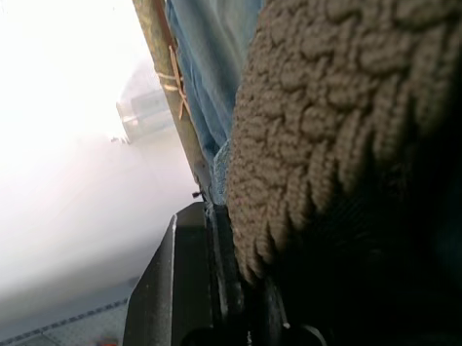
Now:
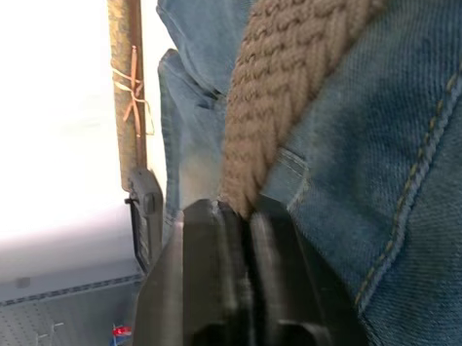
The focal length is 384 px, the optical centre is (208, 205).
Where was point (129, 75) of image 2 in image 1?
[173, 75]
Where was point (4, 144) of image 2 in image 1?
[90, 164]
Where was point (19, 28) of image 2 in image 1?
[76, 60]
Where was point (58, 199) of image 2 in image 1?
[148, 202]
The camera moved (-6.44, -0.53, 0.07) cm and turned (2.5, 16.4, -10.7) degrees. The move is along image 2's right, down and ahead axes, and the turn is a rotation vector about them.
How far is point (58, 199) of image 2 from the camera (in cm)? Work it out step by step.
In image 1: (148, 202)
Lens distortion: small
With the camera's turn undone = (148, 202) rotated by (-2.5, -16.4, 10.7) degrees = (28, 196)
Disparity in x = 28 - 58 = -30 px
Pixels from centre = 28 - 208 = -180 px
Depth = (focal length * move right - pixels from centre * move ahead) / disparity = (384 * (-6.44) - (-180) * 0.07) / (-30) = (-2472.96 - (-12.6)) / (-30) = -2460.36 / (-30) = 82.0 cm
